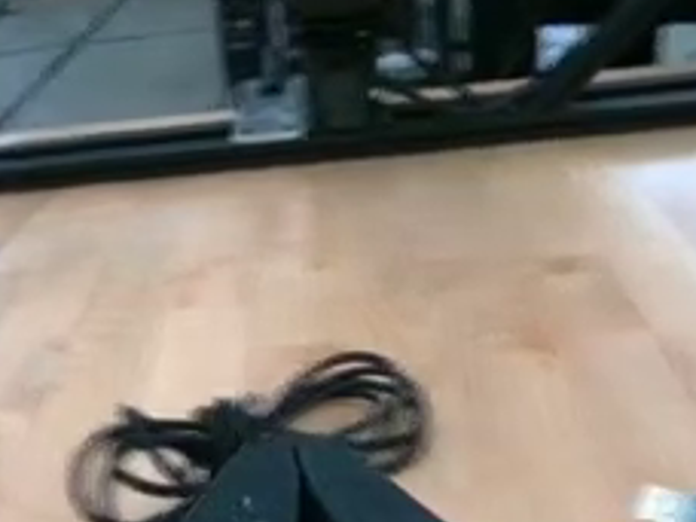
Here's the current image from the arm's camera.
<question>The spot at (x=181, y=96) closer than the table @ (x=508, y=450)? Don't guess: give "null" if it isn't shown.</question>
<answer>no</answer>
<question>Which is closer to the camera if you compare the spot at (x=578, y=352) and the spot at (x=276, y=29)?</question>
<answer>spot at (x=578, y=352)</answer>
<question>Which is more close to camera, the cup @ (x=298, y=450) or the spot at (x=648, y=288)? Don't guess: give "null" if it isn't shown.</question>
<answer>null</answer>
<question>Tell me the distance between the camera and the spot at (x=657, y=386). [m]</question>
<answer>0.429</answer>
